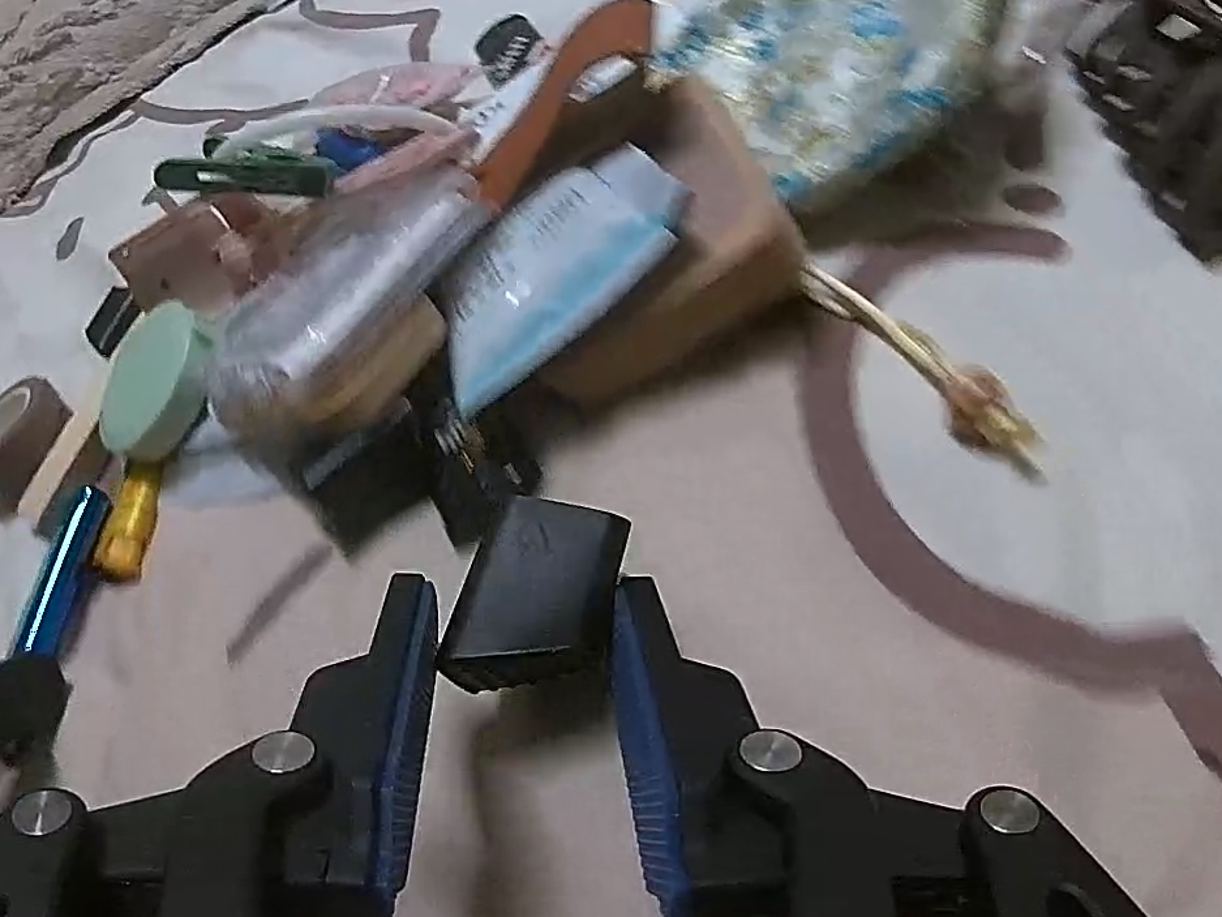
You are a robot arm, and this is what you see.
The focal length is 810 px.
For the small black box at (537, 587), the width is 0.8 inches.
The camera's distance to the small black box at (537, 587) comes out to 4.2 inches.
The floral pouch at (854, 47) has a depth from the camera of 6.5 inches.
